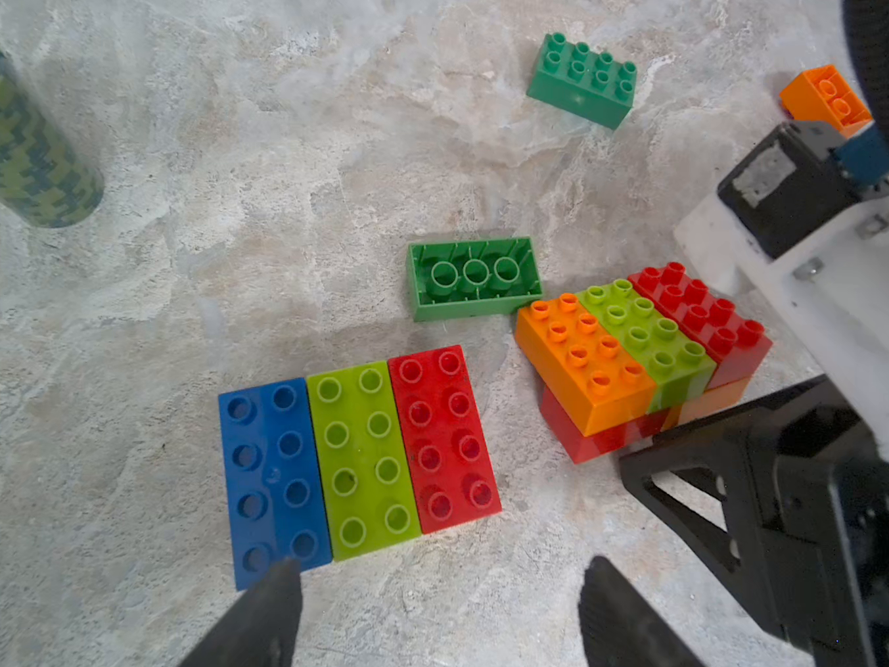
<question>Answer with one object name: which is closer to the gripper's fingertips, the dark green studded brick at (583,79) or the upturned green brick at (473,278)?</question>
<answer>The upturned green brick</answer>
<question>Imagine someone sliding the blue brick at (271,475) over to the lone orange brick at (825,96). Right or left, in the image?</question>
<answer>Right</answer>
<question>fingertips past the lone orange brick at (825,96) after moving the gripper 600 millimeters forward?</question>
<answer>Yes</answer>
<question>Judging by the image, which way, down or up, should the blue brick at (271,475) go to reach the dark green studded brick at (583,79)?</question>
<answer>Up</answer>
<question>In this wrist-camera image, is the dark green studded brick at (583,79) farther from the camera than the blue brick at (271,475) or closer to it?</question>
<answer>Farther</answer>
